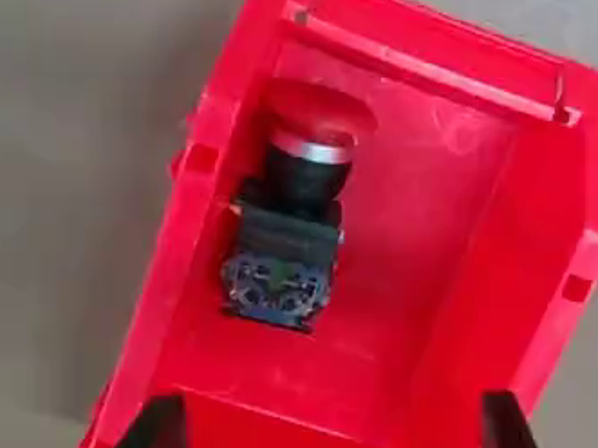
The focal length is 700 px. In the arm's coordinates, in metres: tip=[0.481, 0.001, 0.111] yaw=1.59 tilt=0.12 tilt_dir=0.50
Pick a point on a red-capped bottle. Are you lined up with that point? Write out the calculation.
Red-capped bottle: at (293, 215)
Spot straight below the gripper: (337, 290)
Error right in the image ~ -0.014 m
Error up in the image ~ 0.025 m
Image right, in the arm's axes = (cos(yaw), sin(yaw)) = (cos(1.59), sin(1.59)) = (-0.019, 1.000)
Image up, in the arm's axes = (-sin(yaw), cos(yaw)) = (-1.000, -0.019)
Move = error right * image right + error up * image up = -0.014 * (-0.019, 1.000) + 0.025 * (-1.000, -0.019) = (-0.025, -0.014) m
Target = tip + move = (0.481, 0.001) + (-0.025, -0.014) = (0.456, -0.013) m
Length of the move = sqrt((-0.025)**2 + (-0.014)**2) = 0.029 m
Lined up (within 0.02 m)? 0.029 >= 0.02, so no
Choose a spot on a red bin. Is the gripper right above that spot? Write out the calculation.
Red bin: at (392, 347)
Spot straight below the gripper: (337, 290)
Error right in the image ~ 0.019 m
Error up in the image ~ -0.034 m
Image right, in the arm's axes = (cos(yaw), sin(yaw)) = (cos(1.59), sin(1.59)) = (-0.019, 1.000)
Image up, in the arm's axes = (-sin(yaw), cos(yaw)) = (-1.000, -0.019)
Move = error right * image right + error up * image up = 0.019 * (-0.019, 1.000) + (-0.034) * (-1.000, -0.019) = (0.034, 0.020) m
Target = tip + move = (0.481, 0.001) + (0.034, 0.020) = (0.515, 0.021) m
Length of the move = sqrt(0.034**2 + 0.020**2) = 0.039 m
Lined up (within 0.02 m)? 0.039 >= 0.02, so no
